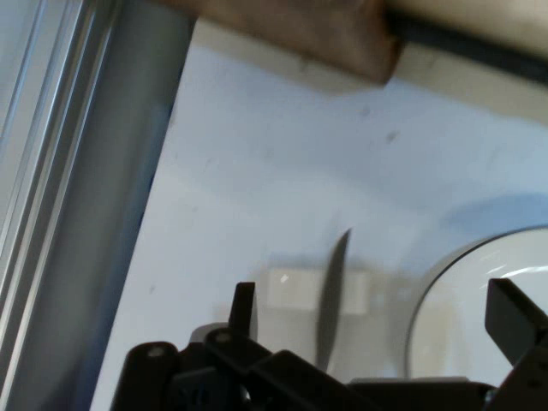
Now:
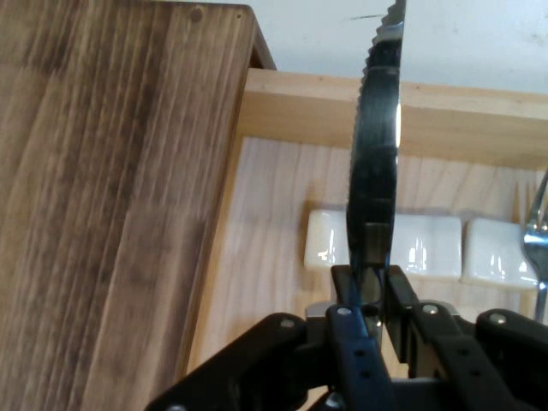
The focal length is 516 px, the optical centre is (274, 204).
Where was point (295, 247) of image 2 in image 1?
out of view
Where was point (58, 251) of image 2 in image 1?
out of view
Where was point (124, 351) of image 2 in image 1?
out of view
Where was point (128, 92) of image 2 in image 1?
out of view
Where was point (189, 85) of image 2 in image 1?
out of view
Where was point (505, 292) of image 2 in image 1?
out of view
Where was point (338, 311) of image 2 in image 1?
on the gripper
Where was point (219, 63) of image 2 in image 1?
out of view
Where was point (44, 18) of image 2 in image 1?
out of view
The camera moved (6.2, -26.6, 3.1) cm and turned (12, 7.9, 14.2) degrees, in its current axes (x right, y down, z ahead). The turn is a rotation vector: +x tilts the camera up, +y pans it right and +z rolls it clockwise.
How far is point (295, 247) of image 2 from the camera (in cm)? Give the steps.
In image 1: out of view, so can't triangulate
Depth ≈ 38.8 cm
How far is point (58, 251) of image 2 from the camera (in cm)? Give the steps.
In image 1: out of view, so can't triangulate
Depth ≈ 29.9 cm
